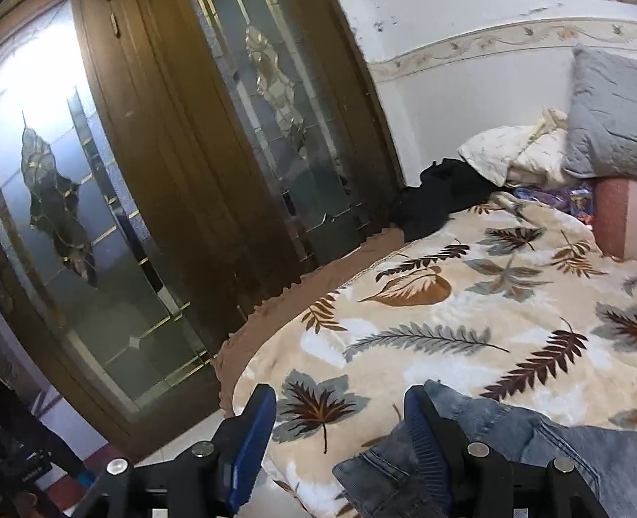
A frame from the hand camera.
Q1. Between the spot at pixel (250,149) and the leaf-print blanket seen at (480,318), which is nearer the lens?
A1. the leaf-print blanket seen at (480,318)

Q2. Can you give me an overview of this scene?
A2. Two black gripper jaws with blue pads reach over a bed with a patterned cover, where a piece of blue clothing lies near the front. Pillows and other fabric items are piled at the far side of the bed. A pair of doors with decorative glass panels stands to the left.

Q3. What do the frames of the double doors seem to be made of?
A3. Dark brown wood

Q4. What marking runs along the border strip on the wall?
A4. The strip has a floral vine design in soft, muted colours.

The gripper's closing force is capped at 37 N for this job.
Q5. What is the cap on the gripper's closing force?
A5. The closing force is capped at 37 N.

